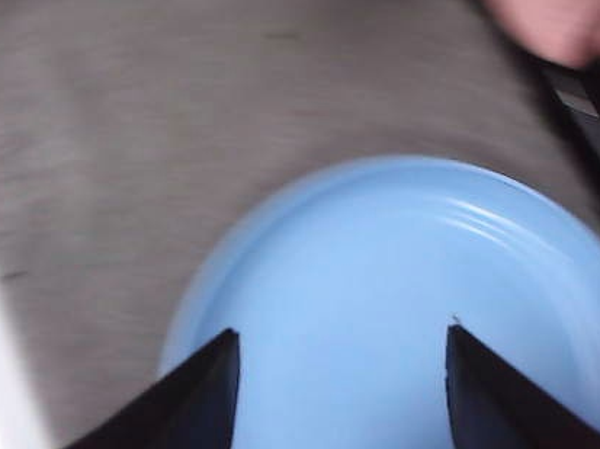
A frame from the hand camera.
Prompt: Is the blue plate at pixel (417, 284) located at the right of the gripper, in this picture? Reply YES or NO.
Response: YES

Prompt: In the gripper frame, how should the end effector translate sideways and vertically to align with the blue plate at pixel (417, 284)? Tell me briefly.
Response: The gripper should go 32 mm right and 64 mm down.

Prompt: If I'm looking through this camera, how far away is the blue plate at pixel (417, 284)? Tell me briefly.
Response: Estimated at 278 mm.

